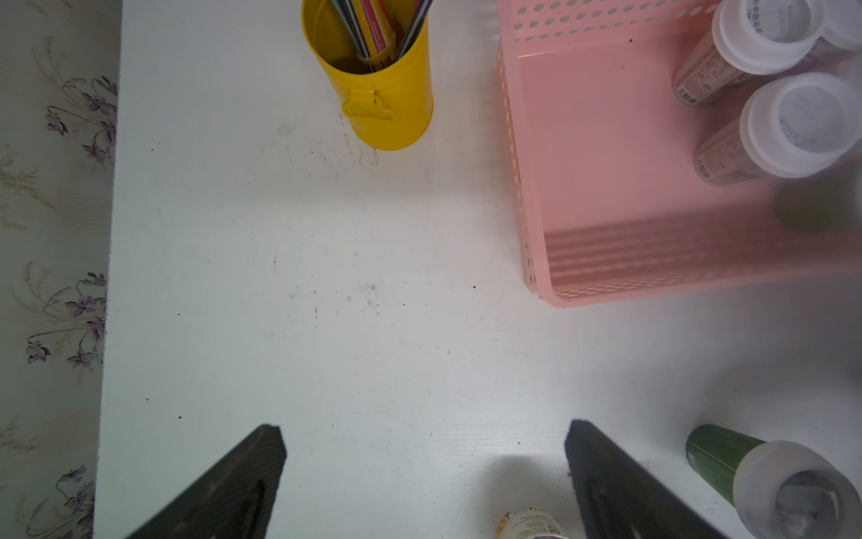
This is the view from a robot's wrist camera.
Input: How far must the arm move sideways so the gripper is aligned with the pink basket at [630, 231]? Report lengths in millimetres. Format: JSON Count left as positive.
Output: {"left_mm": -202}
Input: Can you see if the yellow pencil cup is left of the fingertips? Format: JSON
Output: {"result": true}
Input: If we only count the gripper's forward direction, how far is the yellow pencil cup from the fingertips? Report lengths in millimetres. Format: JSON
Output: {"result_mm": 202}
